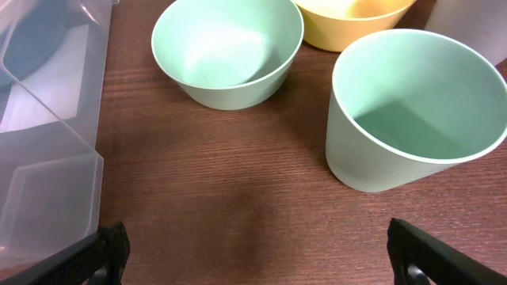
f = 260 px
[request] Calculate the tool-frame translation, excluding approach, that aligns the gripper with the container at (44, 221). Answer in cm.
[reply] Move 13 cm to the left and 4 cm down.
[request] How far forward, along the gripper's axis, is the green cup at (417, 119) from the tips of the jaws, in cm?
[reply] It's 9 cm.
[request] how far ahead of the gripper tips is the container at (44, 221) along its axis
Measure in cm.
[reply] About 5 cm along the axis.
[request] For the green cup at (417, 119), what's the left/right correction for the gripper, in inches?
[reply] Should be 4 in to the right.
